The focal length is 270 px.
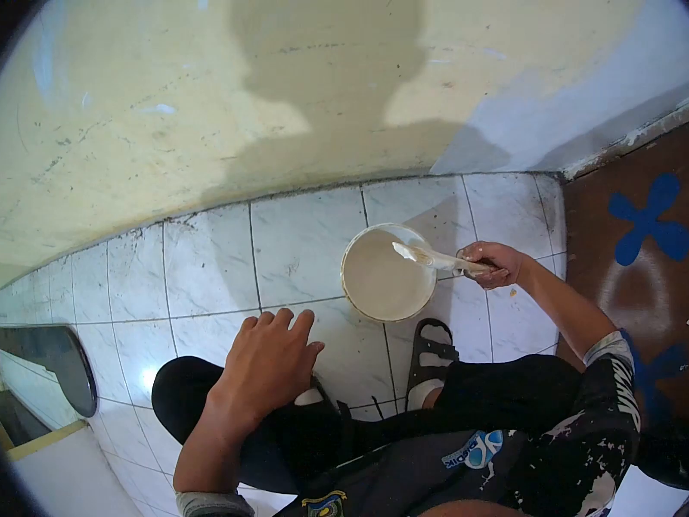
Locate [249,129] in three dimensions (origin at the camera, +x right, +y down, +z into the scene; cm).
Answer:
(-15.5, -20.4, 36.8)

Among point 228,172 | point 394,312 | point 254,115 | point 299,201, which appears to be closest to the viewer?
point 254,115

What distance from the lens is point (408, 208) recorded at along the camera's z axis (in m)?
0.674

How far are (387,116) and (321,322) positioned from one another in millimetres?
484

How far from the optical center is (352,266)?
63.8 centimetres

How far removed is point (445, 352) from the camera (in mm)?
595

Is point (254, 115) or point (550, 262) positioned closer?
point (254, 115)

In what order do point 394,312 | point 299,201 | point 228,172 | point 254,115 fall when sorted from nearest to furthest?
point 254,115
point 228,172
point 394,312
point 299,201

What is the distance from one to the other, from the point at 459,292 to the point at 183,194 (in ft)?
2.457

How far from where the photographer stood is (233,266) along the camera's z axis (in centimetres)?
65.7

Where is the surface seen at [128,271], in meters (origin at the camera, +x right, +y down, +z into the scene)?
(-0.729, 0.045, 0.668)

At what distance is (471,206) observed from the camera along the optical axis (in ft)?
2.240

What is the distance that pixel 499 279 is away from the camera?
375mm

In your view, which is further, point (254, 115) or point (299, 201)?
point (299, 201)

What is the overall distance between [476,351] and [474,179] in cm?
50.9

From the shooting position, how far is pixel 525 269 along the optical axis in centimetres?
36.7

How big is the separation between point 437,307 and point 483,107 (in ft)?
1.590

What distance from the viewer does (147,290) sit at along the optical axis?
0.661m

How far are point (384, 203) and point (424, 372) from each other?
44.2 cm

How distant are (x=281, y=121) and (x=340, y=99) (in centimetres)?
9.9

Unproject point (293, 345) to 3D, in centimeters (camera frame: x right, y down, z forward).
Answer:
(-5.4, 9.1, 26.4)

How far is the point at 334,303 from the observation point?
65.3 cm
